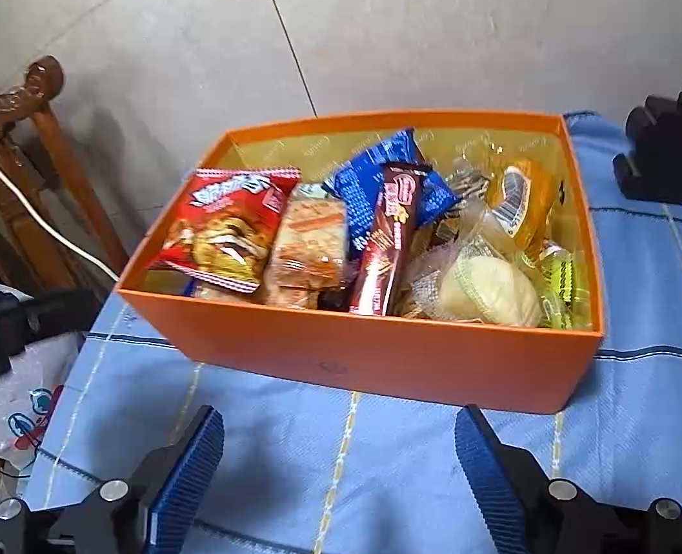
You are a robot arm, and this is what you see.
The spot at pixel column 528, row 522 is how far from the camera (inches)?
The camera is 2.5 inches from the spot at pixel column 528, row 522.

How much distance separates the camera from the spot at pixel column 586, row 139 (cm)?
I'd estimate 39.6 centimeters.

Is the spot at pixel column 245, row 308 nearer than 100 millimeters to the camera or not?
No.

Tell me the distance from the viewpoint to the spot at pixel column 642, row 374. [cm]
Depth: 23.7 centimeters.

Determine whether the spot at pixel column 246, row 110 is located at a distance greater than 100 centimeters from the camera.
No.

